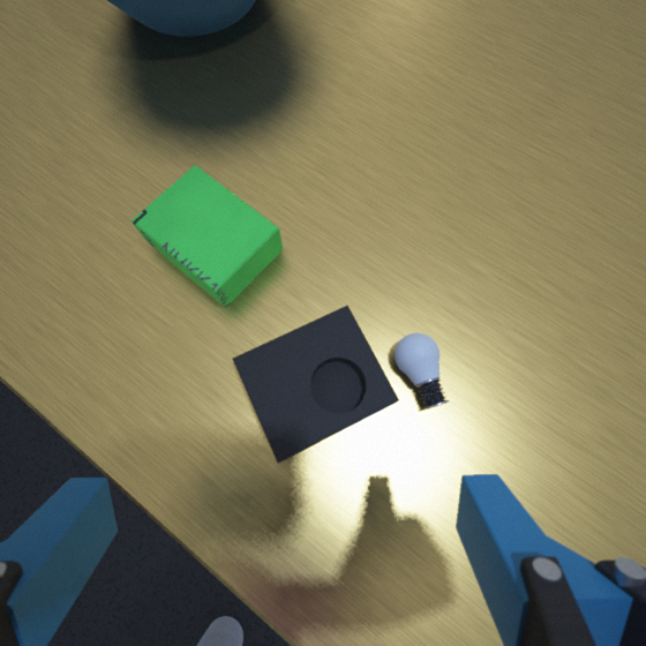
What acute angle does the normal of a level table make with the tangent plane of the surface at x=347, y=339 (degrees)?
90
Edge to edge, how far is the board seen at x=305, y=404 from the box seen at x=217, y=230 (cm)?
3
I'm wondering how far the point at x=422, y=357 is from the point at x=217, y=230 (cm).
12
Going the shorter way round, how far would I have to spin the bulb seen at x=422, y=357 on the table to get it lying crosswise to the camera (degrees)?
72
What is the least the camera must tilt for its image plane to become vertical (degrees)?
72
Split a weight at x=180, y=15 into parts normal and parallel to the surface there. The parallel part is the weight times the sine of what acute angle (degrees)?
56
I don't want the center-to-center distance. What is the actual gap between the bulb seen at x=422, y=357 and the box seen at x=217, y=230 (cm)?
8
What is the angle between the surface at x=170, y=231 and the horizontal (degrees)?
0
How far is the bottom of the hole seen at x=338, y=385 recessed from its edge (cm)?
1
